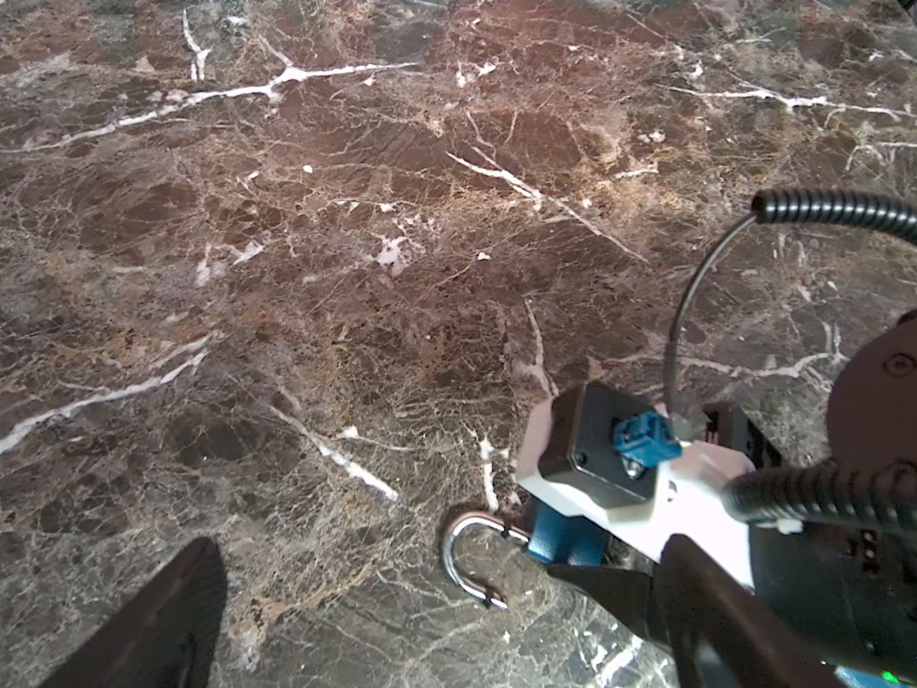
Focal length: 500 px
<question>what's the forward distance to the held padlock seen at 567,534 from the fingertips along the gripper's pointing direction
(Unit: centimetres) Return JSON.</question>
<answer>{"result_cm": 11.7}</answer>
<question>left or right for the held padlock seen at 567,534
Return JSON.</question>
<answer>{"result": "right"}</answer>
